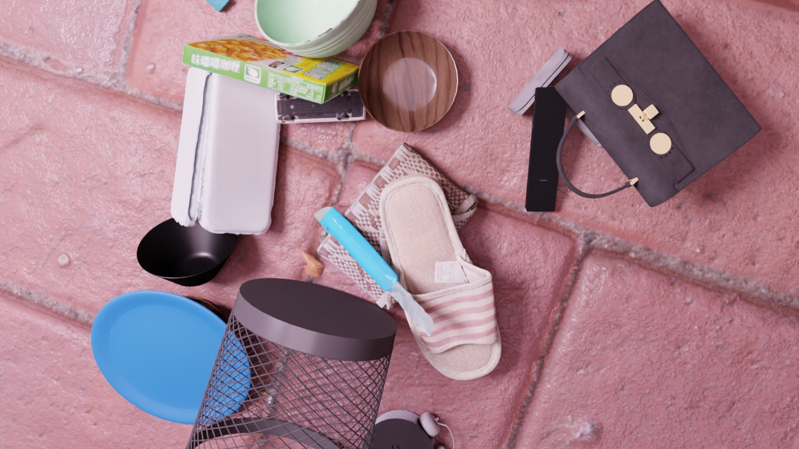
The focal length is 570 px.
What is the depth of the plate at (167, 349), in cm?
77.9
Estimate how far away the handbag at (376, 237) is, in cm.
71.5
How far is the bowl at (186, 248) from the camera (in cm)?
74.9
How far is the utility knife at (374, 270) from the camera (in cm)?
67.4
